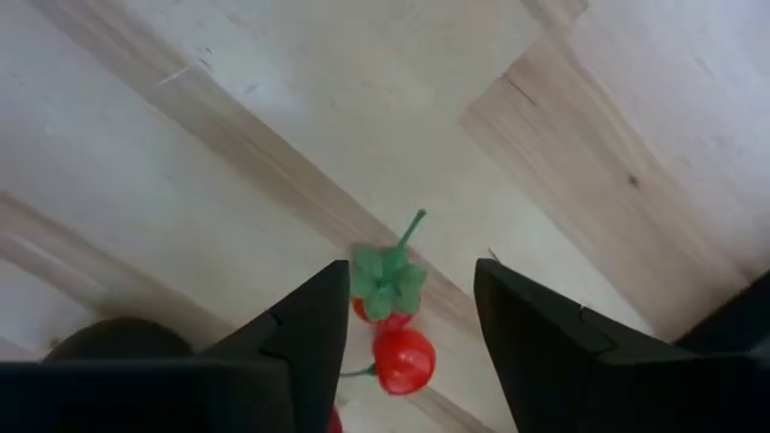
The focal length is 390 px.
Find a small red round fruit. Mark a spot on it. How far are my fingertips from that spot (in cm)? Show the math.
Where the fingertips would meet: pixel (420, 281), depth ~ 10.9 cm
Small red round fruit: pixel (404, 353), depth ~ 15.1 cm
Forward = object depth - fingertip depth = 15.1 - 10.9 = 4.2 cm
Right of the fingertips ~ -0.2 cm
Down from the fingertips ~ 3.5 cm
Total distance = sqrt(forward**2 + right**2 + down**2) = sqrt(4.2**2 + (-0.2)**2 + 3.5**2) = 5.5 cm
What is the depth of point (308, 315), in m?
0.072
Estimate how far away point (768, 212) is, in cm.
15.7
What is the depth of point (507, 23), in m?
0.125
